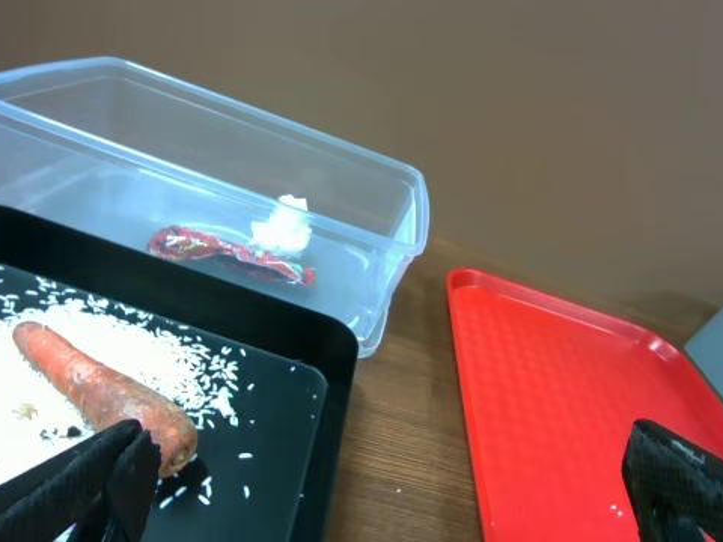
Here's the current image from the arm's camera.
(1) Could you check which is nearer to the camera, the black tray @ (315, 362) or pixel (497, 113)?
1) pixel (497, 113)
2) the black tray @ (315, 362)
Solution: 2
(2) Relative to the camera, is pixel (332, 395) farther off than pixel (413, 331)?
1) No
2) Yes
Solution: 1
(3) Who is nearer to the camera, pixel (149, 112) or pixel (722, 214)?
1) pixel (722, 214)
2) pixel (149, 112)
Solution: 2
